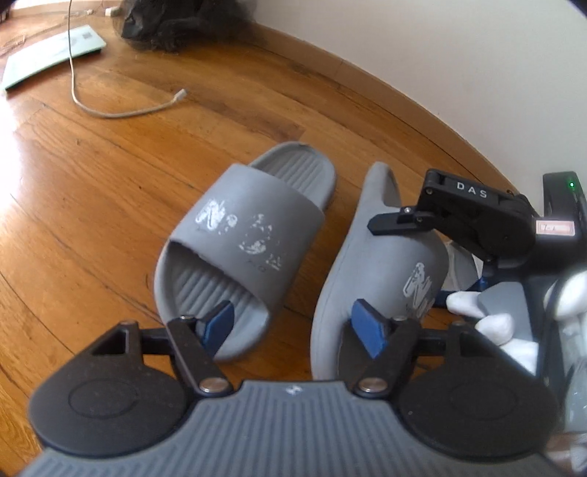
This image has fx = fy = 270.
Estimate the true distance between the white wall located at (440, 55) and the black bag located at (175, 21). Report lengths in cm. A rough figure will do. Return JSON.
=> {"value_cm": 54}
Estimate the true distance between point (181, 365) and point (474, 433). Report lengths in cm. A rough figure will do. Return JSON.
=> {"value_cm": 8}
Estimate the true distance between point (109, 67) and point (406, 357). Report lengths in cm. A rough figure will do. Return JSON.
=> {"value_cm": 54}
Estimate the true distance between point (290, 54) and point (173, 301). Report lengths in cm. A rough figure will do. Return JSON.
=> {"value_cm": 60}
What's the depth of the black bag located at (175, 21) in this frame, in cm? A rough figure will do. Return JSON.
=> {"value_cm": 35}
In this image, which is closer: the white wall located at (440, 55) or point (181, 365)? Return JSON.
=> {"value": "point (181, 365)"}
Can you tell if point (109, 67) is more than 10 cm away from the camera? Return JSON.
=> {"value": true}
